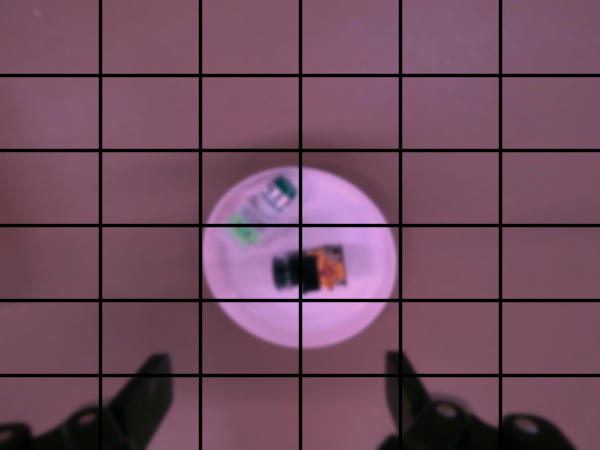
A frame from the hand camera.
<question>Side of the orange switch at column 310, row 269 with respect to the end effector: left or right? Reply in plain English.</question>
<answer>Measured against the claw, the orange switch at column 310, row 269 lies right.</answer>
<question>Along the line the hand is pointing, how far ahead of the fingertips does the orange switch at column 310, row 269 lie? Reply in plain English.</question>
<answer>In the gripper's forward direction, the gap from the tips to the orange switch at column 310, row 269 measures 16.6 centimeters.</answer>
